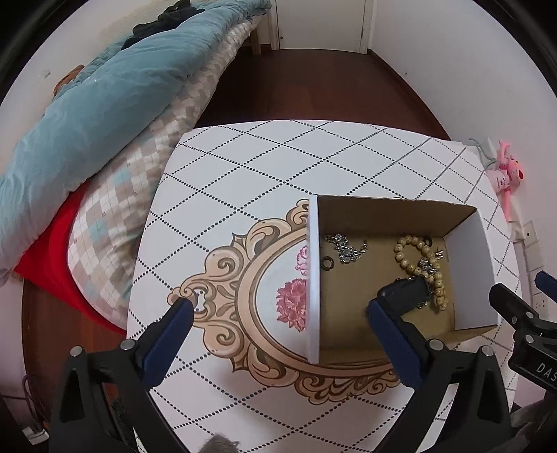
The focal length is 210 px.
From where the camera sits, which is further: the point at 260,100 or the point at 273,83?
the point at 273,83

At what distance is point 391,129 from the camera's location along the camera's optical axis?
28.2 cm

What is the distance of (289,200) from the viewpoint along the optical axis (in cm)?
23.7

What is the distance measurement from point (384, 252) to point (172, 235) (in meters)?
0.237

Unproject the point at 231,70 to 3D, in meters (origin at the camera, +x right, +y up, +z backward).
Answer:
(-0.380, 1.298, -1.271)

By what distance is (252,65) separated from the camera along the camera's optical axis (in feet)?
4.231

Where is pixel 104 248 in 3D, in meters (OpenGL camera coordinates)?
(-0.237, -0.016, -0.216)

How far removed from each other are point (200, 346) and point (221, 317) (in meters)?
0.038

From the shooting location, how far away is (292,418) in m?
0.146

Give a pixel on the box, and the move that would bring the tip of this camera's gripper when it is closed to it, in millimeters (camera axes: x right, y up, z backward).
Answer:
[313, 279], offset (21, 8, 0)

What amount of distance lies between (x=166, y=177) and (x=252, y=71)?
1.501m

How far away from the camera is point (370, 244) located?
0.208 metres

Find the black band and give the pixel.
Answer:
(406, 293)

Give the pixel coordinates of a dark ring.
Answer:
(328,263)

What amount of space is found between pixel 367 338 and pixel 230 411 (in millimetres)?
150

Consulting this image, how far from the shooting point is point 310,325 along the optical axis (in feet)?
0.391

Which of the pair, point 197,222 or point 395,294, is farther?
point 197,222

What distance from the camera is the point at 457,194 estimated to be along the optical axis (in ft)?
0.755

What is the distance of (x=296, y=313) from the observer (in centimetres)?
18.9

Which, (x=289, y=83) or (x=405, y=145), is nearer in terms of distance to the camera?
(x=405, y=145)
